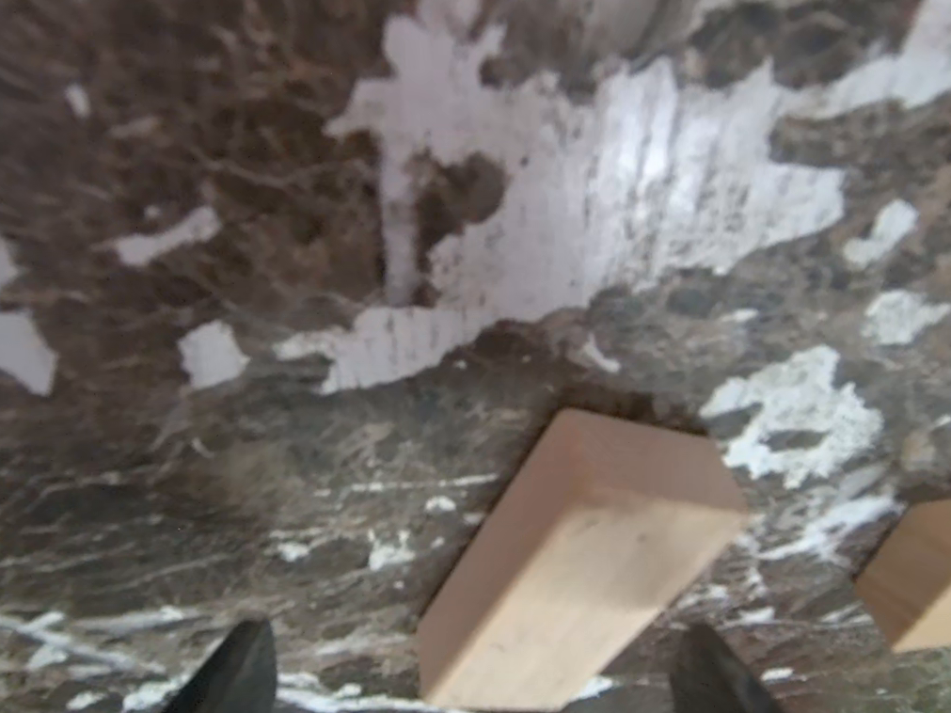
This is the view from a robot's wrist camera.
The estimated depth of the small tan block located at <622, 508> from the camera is 3.3in.
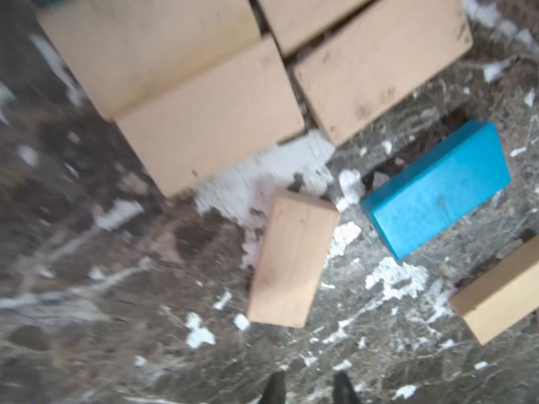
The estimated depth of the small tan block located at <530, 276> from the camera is 5.6in.
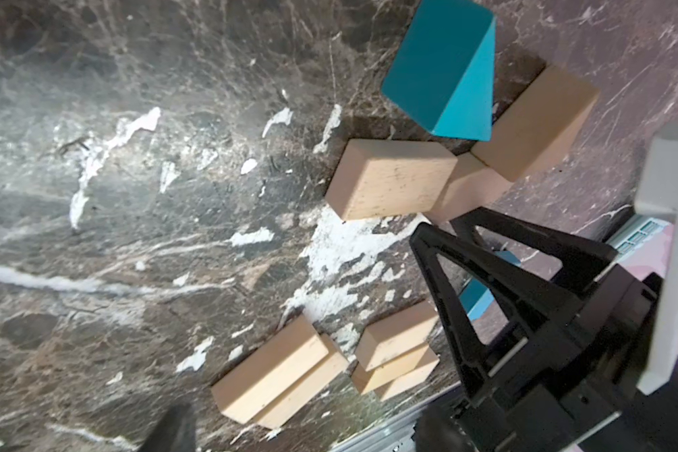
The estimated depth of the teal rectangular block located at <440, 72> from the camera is 6.0in.
